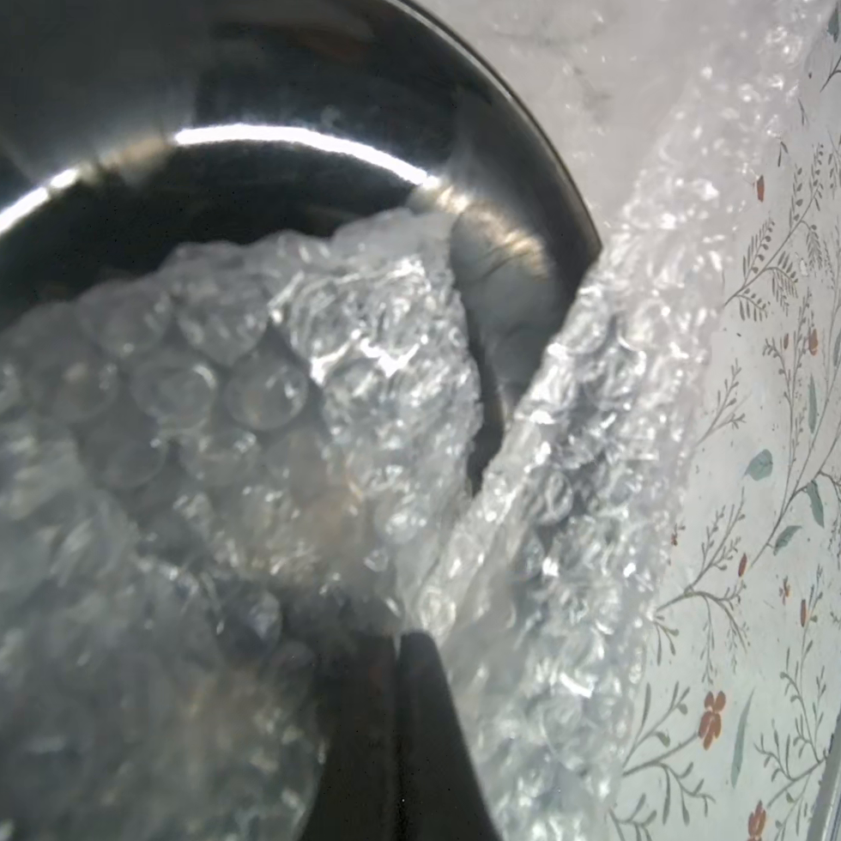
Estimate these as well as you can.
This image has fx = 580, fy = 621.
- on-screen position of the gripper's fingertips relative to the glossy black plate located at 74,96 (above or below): below
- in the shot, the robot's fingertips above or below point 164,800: above
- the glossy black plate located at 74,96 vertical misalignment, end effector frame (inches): 3.2 up
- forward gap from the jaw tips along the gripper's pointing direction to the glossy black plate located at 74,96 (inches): 0.6
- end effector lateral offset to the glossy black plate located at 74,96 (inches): 1.7 left
